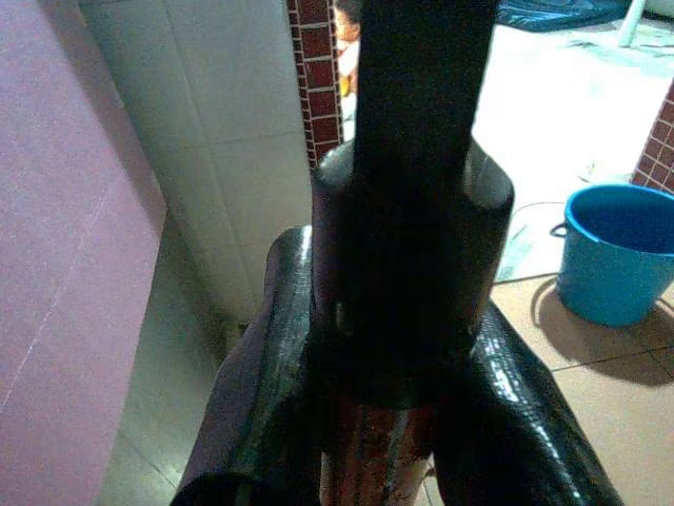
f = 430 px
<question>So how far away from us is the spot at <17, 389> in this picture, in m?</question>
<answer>0.300m</answer>
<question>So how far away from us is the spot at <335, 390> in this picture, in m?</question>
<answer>0.063m</answer>
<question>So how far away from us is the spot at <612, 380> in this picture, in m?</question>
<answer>0.888m</answer>
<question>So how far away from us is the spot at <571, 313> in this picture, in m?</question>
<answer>1.014m</answer>
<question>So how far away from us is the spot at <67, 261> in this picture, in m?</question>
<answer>0.385m</answer>
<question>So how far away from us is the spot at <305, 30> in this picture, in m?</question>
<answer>0.675m</answer>
